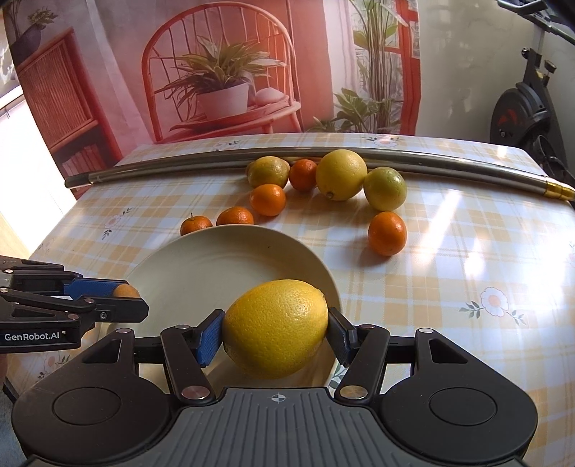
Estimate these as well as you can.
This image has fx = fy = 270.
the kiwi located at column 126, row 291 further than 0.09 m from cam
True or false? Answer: True
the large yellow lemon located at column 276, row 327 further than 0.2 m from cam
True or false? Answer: False
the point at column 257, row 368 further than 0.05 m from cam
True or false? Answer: True
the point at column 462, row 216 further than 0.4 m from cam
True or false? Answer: False
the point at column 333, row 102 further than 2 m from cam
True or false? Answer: False
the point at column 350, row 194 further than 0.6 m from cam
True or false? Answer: False
